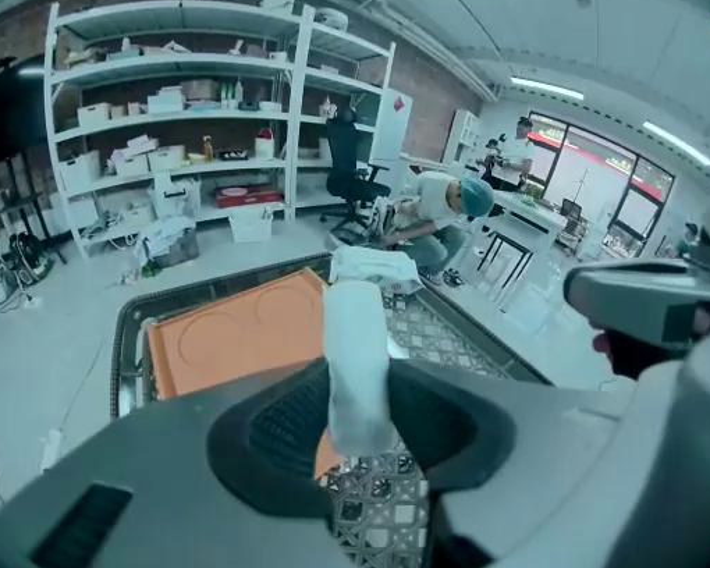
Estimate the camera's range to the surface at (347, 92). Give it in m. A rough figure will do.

2.0 meters.

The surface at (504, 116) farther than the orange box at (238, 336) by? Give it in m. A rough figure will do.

3.0 meters.

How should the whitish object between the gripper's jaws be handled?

Hold it with a gentle, steady grip so it neither slips nor gets squashed, and lower it slowly before letting go.

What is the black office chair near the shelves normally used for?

It is normally used for sitting on, such as while working at a desk.

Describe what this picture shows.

A gripper holds a whitish object above a dark-rimmed container with an orange tray in it, in a workshop-like room with white shelves and a few people in the background.

